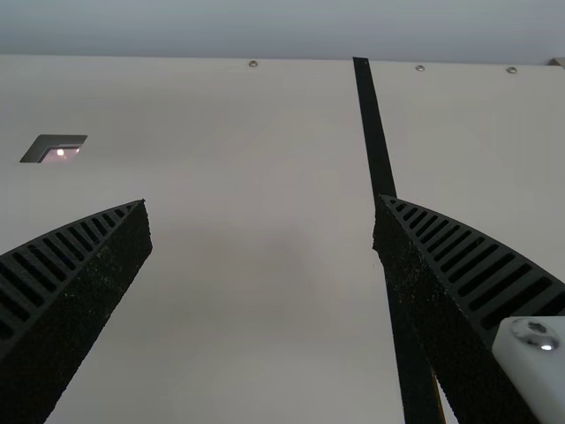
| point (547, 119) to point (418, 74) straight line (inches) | 7.2 |
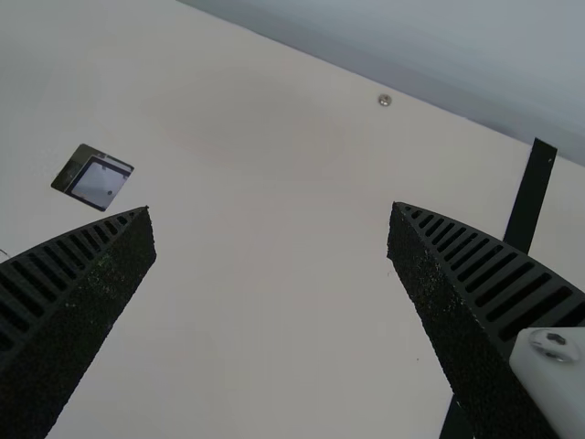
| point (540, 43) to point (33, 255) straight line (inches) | 15.9 |
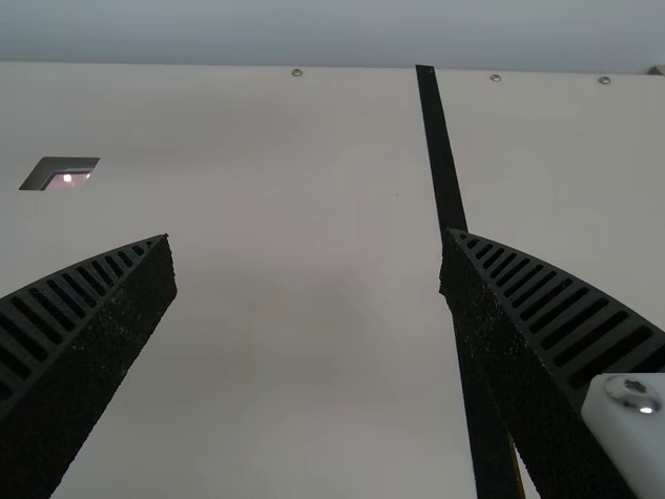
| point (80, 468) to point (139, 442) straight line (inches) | 1.4 |
